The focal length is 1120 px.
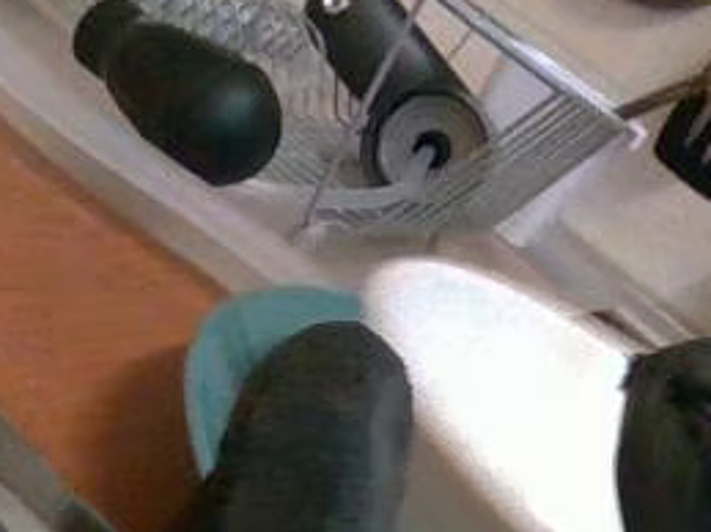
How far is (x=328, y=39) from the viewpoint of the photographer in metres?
0.63

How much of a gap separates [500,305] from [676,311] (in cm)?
53.2

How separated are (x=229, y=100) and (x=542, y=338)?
141mm

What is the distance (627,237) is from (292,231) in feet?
1.44

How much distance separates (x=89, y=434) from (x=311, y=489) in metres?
0.20

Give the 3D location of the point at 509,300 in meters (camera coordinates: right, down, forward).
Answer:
(0.041, 0.009, 0.295)

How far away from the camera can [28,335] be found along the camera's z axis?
285 millimetres

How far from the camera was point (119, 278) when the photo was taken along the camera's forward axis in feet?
1.14

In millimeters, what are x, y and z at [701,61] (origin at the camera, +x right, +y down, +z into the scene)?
(245, -145, 778)

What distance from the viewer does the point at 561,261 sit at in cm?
76.8

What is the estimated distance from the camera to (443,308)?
0.28 m

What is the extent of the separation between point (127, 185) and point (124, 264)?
2.9 centimetres

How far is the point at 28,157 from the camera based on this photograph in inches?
15.00

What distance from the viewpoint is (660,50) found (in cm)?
79.1

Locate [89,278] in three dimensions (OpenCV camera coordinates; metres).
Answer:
(-0.079, 0.004, 0.333)

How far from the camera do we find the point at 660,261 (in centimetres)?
79.3

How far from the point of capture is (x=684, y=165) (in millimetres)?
779
